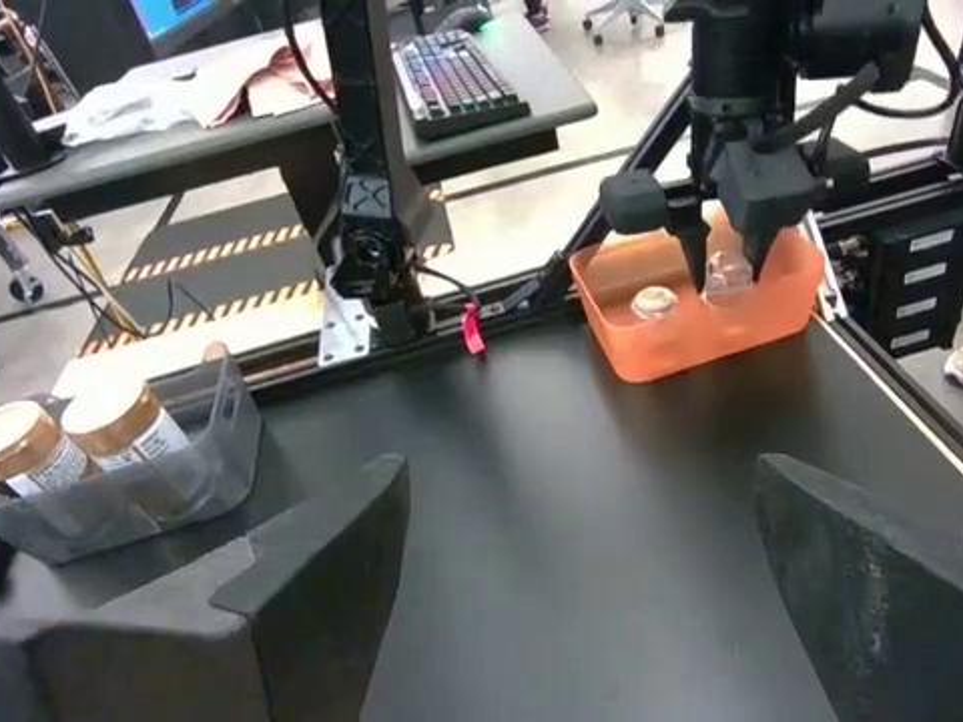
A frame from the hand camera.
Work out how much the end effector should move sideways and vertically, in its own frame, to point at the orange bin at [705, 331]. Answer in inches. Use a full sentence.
To center the orange bin at [705, 331] on the tool axis, the gripper moves 5.1 inches to the right and 3.7 inches down.
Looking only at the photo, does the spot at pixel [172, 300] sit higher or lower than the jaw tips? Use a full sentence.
In the photo, the spot at pixel [172, 300] appears higher than the jaw tips.
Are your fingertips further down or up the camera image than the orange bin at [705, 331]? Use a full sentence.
In the camera image, the fingertips appear further down.
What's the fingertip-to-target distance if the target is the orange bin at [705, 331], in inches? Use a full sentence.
Measured at the fingertips, my distance to the orange bin is 16.9 inches.
